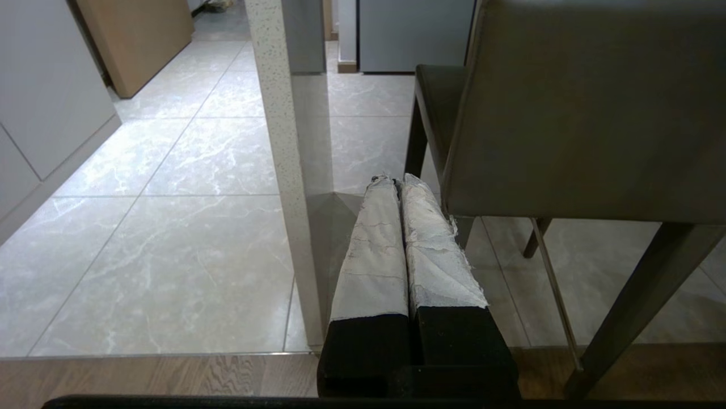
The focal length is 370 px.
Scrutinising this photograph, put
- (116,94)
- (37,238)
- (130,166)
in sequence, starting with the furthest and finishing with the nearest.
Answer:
(116,94) → (130,166) → (37,238)

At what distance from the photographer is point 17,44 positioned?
118.9cm

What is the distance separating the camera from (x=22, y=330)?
90.4cm

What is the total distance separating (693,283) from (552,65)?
1088 millimetres

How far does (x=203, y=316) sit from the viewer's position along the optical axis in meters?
0.939

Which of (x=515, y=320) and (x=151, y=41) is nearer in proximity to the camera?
(x=515, y=320)

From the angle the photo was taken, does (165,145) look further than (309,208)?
Yes

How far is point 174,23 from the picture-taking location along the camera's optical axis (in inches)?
93.19

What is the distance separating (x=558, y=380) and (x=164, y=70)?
97.85 inches

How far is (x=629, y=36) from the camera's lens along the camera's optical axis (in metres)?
0.315

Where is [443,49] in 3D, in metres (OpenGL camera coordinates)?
(0.449, 0.898, -2.055)

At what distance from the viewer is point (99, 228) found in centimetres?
117.4

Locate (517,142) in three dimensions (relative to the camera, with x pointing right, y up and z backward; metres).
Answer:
(0.163, 0.071, -0.390)

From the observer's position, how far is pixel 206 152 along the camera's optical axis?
1.526 meters

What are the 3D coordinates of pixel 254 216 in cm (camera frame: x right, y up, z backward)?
(-36.5, -2.2, -122.9)

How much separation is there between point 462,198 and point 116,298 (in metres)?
0.976

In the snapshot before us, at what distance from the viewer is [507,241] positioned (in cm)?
115.1

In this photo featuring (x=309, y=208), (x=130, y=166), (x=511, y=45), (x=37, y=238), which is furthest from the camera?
(x=130, y=166)

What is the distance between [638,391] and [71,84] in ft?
6.687

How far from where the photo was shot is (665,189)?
0.421 meters

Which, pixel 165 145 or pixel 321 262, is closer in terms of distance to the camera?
pixel 321 262

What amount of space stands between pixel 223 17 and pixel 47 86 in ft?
6.948

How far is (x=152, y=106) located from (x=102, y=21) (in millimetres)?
413
